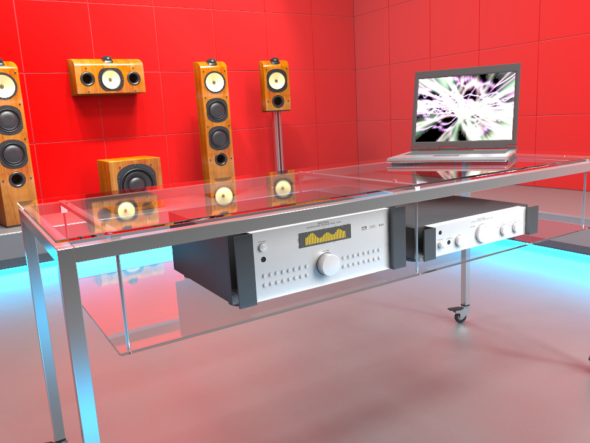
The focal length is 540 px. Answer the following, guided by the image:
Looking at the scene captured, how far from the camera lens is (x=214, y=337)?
2.16 m

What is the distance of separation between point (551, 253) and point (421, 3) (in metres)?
2.51

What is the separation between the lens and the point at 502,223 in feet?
4.76

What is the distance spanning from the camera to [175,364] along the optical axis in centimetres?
195

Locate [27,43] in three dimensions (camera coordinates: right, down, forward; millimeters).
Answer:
(-1900, -1259, 3835)

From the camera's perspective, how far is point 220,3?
14.9 feet

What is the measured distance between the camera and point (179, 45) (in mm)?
4420

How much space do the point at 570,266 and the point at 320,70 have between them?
311cm

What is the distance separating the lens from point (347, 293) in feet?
3.78

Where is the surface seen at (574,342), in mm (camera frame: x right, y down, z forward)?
(1000, 434, 1952)

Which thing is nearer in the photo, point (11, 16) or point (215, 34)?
point (11, 16)

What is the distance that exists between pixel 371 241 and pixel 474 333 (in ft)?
3.52

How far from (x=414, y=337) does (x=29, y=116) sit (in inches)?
127

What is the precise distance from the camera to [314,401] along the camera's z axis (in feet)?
5.41

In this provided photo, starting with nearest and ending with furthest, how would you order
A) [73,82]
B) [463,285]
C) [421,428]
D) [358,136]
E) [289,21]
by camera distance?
[421,428], [463,285], [73,82], [289,21], [358,136]

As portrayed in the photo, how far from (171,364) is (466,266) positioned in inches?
46.5

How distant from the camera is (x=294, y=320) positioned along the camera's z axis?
2.30 meters

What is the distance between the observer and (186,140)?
456 cm

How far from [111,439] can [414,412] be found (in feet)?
2.81

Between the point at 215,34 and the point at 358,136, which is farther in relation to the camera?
the point at 358,136

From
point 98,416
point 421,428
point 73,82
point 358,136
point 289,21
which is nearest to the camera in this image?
point 421,428

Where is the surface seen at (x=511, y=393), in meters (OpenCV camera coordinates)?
(0.65, 0.52, 1.63)

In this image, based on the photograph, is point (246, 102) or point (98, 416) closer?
point (98, 416)
